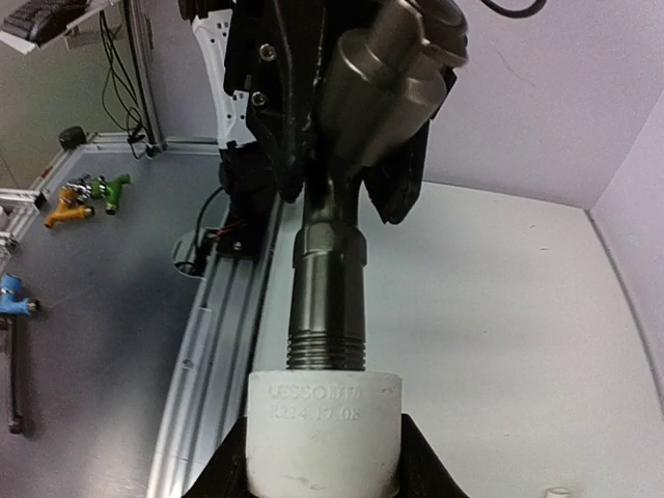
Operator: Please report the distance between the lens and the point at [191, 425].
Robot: roughly 37.2 cm
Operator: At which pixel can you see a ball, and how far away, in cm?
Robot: I can't spot any ball.
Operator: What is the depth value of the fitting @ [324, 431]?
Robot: roughly 6.5 cm
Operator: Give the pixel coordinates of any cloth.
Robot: This photo doesn't show any cloth.
